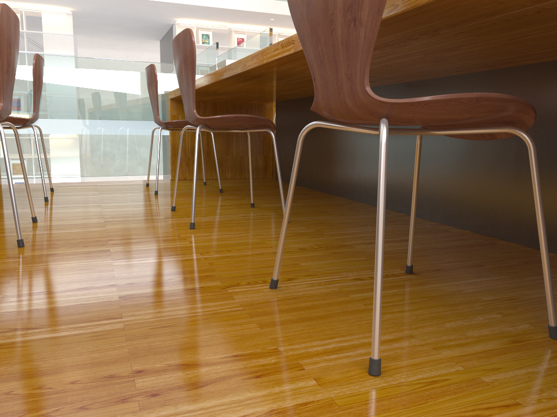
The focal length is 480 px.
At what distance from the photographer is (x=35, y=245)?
4.70 feet

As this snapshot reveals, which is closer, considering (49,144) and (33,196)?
(33,196)

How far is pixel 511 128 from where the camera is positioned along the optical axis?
823 millimetres

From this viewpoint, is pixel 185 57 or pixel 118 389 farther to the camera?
pixel 185 57

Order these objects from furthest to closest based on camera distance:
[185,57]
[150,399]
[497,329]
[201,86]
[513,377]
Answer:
1. [201,86]
2. [185,57]
3. [497,329]
4. [513,377]
5. [150,399]

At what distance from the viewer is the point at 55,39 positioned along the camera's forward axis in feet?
26.6

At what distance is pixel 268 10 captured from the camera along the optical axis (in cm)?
815

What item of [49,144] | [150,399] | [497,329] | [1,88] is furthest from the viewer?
[49,144]

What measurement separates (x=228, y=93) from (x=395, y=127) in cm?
104

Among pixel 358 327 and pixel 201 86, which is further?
pixel 201 86

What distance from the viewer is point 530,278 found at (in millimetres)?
1170

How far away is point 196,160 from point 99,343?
3.31ft

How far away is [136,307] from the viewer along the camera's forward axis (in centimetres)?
95

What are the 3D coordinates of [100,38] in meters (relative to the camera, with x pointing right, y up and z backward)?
(-3.93, 3.75, -10.65)

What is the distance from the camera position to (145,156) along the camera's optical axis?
131 inches

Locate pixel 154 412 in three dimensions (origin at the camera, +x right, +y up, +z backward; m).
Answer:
(-0.15, -0.25, -0.59)

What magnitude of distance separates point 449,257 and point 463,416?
32.0 inches

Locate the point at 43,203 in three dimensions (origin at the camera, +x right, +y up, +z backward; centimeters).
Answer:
(-110, 2, -225)

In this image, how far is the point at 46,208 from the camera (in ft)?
6.89

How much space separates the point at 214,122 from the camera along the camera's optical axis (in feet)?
5.71

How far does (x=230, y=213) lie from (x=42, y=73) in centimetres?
123

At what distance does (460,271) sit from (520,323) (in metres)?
0.34

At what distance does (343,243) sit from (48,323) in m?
0.90
